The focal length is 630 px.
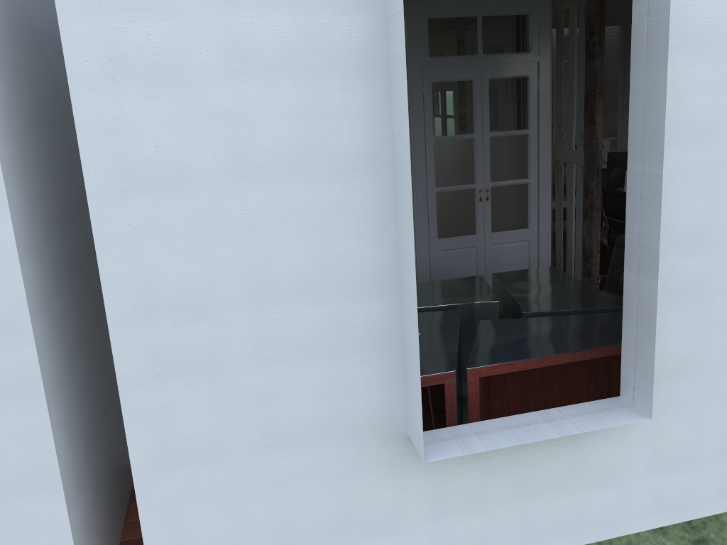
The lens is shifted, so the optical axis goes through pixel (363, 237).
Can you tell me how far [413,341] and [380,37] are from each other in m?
1.07

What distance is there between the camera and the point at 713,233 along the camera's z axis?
103 inches

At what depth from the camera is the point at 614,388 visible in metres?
3.76

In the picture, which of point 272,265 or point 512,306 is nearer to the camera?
point 272,265

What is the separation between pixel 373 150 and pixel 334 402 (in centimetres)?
96

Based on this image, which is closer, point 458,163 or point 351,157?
point 351,157

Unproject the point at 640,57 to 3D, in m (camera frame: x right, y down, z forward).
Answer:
(1.02, -0.66, 2.32)

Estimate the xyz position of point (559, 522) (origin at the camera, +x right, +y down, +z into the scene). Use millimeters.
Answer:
(861, 1252, 2757)

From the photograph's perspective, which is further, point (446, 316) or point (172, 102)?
point (446, 316)

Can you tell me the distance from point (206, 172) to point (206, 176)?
0.5 inches

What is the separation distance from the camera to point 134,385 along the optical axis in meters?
2.21

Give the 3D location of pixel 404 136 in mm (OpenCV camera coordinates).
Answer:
(136, -335, 2090)

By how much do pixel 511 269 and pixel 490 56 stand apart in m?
1.88

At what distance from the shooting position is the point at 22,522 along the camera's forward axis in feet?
7.30

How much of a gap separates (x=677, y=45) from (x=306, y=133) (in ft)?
4.83

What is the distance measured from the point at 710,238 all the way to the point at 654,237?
0.45 m

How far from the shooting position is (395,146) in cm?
221

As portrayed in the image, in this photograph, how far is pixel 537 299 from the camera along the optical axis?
402 cm

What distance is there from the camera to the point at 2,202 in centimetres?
200

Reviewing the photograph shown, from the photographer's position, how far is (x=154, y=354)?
7.23 feet

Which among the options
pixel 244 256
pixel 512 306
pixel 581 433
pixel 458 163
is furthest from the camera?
pixel 458 163

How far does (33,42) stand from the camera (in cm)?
248

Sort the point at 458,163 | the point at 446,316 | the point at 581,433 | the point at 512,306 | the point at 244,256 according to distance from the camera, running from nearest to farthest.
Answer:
the point at 244,256 → the point at 581,433 → the point at 446,316 → the point at 512,306 → the point at 458,163
